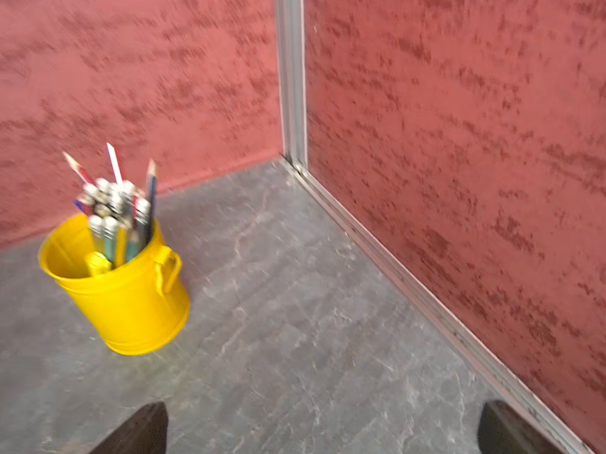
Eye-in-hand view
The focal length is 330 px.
- Tell me if the yellow bucket at (x=122, y=298) is nearer to the camera than 30 inches. Answer yes or no.
- yes
- Tell me if point (x=485, y=378) is nearer to the camera than 16 inches. Answer yes or no.
- yes
- Tell me if point (x=451, y=156) is nearer to the camera than 20 inches. Answer yes or no.
- yes
- Tell me if point (x=11, y=413) is nearer to the camera than 20 inches. Answer yes or no.
- yes
- Tell me if point (x=99, y=183) is nearer to the camera than 20 inches. Answer yes or no.
- yes
- Tell me if point (x=305, y=415) is nearer to the camera than 5.6 inches. Answer yes or no.
- no
